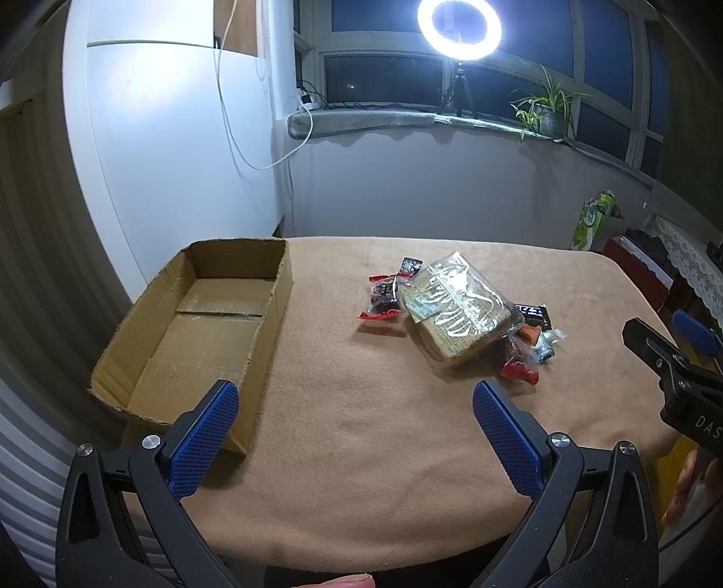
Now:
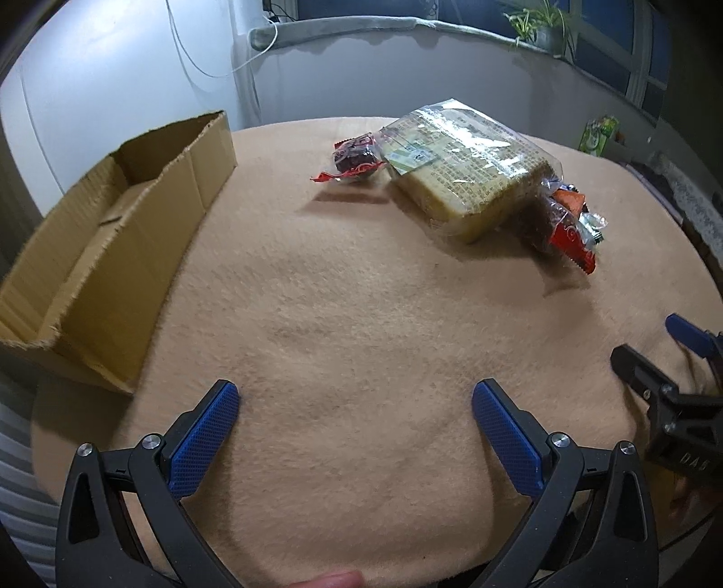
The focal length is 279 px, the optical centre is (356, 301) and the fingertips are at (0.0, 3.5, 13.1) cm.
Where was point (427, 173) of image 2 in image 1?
[432, 324]
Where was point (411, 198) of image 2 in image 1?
[421, 337]
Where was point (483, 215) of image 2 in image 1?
[463, 356]
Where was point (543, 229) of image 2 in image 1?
[502, 361]
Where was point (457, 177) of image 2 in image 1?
[450, 330]
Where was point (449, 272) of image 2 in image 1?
[440, 390]
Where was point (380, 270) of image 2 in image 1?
[400, 388]
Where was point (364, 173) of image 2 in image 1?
[391, 317]
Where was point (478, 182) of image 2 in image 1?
[461, 335]
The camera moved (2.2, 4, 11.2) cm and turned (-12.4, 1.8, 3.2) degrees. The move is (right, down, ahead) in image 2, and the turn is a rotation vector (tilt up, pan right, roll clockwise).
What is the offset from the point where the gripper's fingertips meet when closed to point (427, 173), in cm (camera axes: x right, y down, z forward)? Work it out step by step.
Match in image 1: (432, 324)
Lens distortion: too large to triangulate
Estimated depth ≈ 15.7 cm
Right of the camera ≈ 4.4 cm
Down from the camera ≈ -7.9 cm
From the fingertips = (right, down, depth) − fingertips = (4.4, -7.9, 15.7) − (0.0, 3.5, 13.1) = (4.4, -11.4, 2.6) cm
Would closing now pinch that exact spot? no
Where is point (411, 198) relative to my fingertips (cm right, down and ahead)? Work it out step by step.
Match in image 1: (421, 337)
Lens distortion: too large to triangulate
Estimated depth ≈ 17.6 cm
Right of the camera ≈ 3.7 cm
Down from the camera ≈ -6.9 cm
From the fingertips = (right, down, depth) − fingertips = (3.7, -6.9, 17.6) − (0.0, 3.5, 13.1) = (3.7, -10.4, 4.5) cm
Would closing now pinch that exact spot? no
